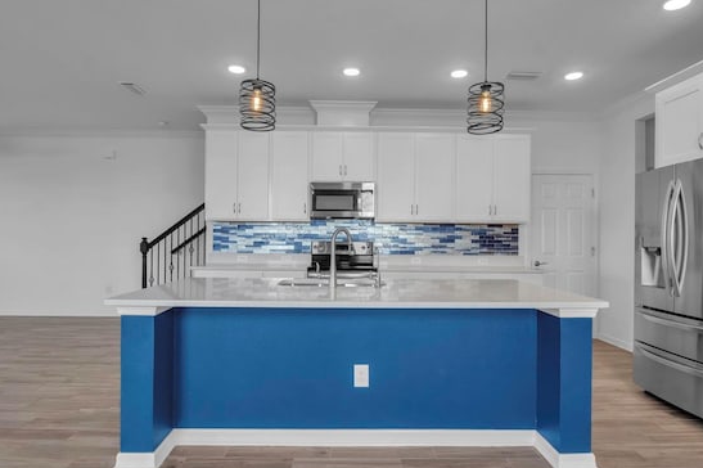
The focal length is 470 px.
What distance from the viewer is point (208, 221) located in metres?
5.71

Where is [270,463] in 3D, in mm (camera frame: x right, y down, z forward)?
(-438, 1240, 2540)

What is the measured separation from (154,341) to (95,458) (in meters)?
0.78

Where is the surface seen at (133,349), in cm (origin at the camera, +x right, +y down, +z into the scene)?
(-114, 60, 246)

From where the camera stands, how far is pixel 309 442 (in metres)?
2.76

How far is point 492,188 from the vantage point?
5557mm

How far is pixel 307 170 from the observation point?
5.50m

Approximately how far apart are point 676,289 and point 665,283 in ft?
0.43

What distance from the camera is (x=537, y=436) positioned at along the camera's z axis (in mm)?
2754

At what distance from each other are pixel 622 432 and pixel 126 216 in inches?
263

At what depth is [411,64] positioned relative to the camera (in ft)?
14.1

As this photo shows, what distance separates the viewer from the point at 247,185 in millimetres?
5498

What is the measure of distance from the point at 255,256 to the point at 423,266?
207 cm

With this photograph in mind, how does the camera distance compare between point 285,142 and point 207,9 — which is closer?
point 207,9

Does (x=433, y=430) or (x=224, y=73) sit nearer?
(x=433, y=430)

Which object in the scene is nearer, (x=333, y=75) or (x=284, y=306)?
(x=284, y=306)

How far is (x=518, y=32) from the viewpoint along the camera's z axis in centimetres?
362

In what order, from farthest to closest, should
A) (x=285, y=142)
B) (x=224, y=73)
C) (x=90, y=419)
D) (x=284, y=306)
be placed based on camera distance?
(x=285, y=142) → (x=224, y=73) → (x=90, y=419) → (x=284, y=306)

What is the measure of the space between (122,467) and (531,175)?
535 centimetres

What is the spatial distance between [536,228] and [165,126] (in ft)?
17.1

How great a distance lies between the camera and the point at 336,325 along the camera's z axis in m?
2.78

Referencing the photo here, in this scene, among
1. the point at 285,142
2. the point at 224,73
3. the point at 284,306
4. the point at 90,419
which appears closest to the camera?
the point at 284,306

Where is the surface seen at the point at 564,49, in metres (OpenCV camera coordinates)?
(1.75, -1.52, 3.95)
